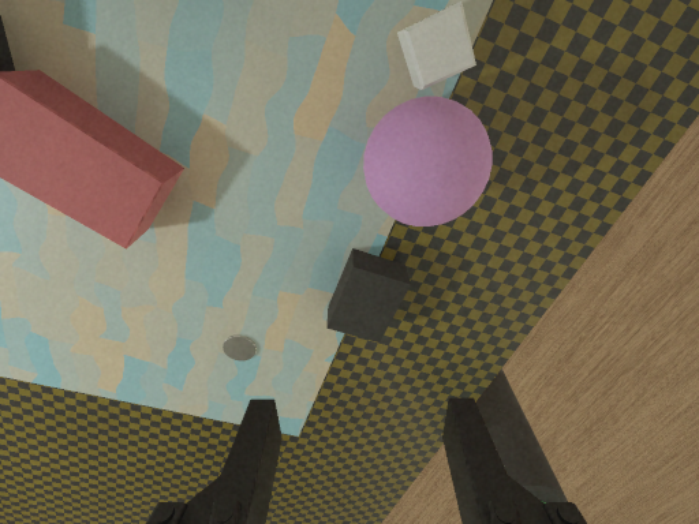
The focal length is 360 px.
measured distance the block located at (x=367, y=295) to the ball located at (x=428, y=161) - 0.094 m
more remote of the ball located at (x=428, y=161) and the coin located at (x=239, y=347) - The coin
point (x=370, y=449) vs the box located at (x=79, y=158) farther - Point (x=370, y=449)
nearest pick (point (x=389, y=22), point (x=337, y=322)) - Point (x=389, y=22)
measured depth of the block located at (x=367, y=295) - 0.209 m
point (x=79, y=36) observed depth - 0.162 m
point (x=124, y=38) depth (from camera) - 0.163 m
direct distance point (x=370, y=449)–point (x=79, y=36) - 0.343 m
